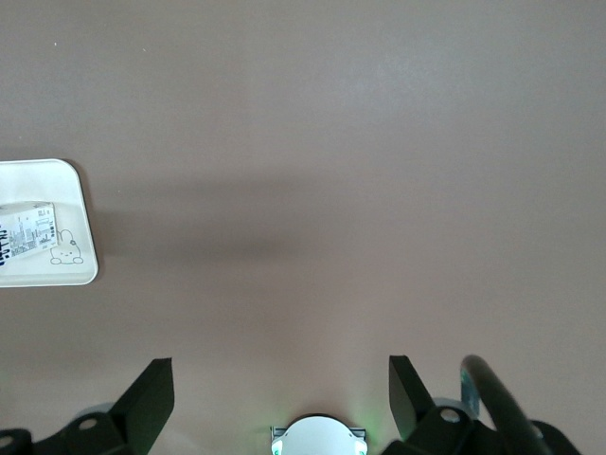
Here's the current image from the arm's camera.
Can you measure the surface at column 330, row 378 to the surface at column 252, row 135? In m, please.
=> 0.459
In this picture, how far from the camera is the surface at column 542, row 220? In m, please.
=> 0.582
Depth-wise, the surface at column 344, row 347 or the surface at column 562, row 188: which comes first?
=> surface at column 562, row 188
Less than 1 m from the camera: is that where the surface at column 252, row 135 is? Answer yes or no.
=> Yes.
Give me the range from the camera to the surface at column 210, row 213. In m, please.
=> 0.604
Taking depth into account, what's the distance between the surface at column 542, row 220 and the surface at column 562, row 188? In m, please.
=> 0.057
